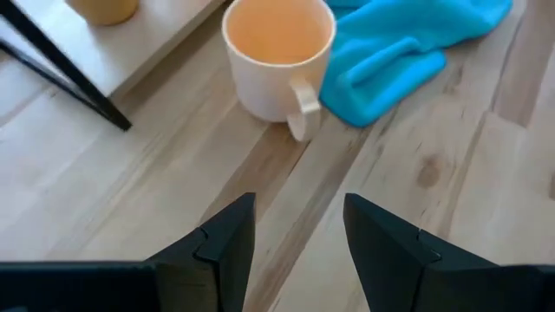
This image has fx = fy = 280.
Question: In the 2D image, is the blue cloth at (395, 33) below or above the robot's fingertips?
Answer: The blue cloth at (395, 33) appears above the robot's fingertips in the 2D image.

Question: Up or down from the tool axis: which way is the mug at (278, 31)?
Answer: In the gripper's own frame, pointing straight at the mug at (278, 31) requires the gripper to move up.

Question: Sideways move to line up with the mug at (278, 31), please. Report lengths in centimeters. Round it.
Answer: 1 centimeter left.

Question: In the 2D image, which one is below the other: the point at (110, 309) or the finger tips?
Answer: In the 2D image, the point at (110, 309) is below the finger tips.

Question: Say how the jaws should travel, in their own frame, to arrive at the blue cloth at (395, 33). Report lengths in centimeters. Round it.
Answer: You'd move 12 centimeters right, 8 centimeters up and 25 centimeters forward.

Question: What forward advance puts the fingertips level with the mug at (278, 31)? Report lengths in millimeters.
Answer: About 188 millimeters.

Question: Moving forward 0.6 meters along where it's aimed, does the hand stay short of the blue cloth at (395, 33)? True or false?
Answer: False.

